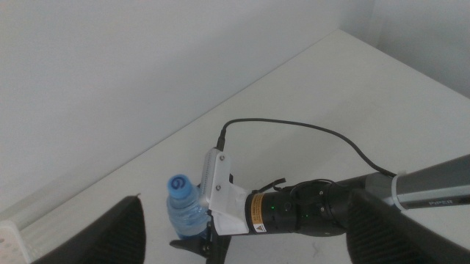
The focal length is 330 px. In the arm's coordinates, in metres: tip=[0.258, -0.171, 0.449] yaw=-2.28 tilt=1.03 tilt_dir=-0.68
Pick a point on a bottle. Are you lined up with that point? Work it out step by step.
Bottle: at (183, 205)
Spot straight below the gripper: below the image
Error right in the image ≈ -0.087 m
Error up in the image ≈ 0.146 m
Image right, in the arm's axes = (cos(yaw), sin(yaw)) = (cos(-2.28), sin(-2.28)) = (-0.651, -0.759)
Image up, in the arm's axes = (-sin(yaw), cos(yaw)) = (0.759, -0.651)
Move = error right · image right + error up · image up = -0.087 · (-0.651, -0.759) + 0.146 · (0.759, -0.651) = (0.167, -0.029) m
New position = tip + move = (0.258, -0.171) + (0.167, -0.029) = (0.425, -0.200) m
Distance to move = √(0.167² + (-0.029)²) = 0.169 m
Lined up (within 0.02 m)? 0.169 ≥ 0.02, so no
